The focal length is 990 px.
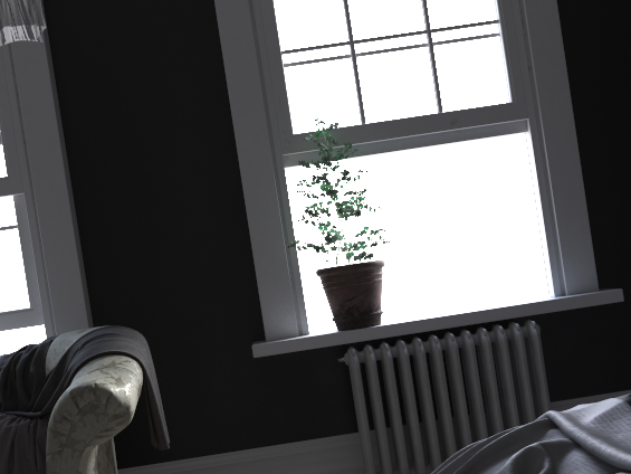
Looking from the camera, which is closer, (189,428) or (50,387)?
(50,387)

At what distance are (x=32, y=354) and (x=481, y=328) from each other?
230 centimetres

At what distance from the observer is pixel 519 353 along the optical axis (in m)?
5.14

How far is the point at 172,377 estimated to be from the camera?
5.45 meters

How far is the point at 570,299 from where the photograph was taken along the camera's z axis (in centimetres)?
525

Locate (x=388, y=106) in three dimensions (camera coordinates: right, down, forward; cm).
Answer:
(40, -71, 548)

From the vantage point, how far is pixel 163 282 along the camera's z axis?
5.47 meters

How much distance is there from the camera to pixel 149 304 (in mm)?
5461

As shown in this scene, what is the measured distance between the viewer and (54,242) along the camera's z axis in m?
5.32

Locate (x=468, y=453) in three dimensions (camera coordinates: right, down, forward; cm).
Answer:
(45, 64, 291)

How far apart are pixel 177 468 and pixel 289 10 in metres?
2.59

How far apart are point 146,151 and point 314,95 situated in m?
0.97

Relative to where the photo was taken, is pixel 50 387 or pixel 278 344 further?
pixel 278 344

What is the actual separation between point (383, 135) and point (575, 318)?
4.87 feet

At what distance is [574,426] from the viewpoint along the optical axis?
2.62 meters

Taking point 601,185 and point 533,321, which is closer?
point 533,321

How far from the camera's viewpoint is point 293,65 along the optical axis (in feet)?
17.9

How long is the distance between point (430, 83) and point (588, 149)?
3.17 feet

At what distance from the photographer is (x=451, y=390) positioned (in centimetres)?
531

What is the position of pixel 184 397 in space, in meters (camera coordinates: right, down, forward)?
(-0.72, 0.89, 5.44)

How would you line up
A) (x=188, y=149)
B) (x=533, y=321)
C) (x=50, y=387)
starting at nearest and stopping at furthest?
(x=50, y=387), (x=533, y=321), (x=188, y=149)

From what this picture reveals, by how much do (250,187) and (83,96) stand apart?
1066 mm

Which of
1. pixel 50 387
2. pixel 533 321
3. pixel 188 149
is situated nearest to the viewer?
pixel 50 387
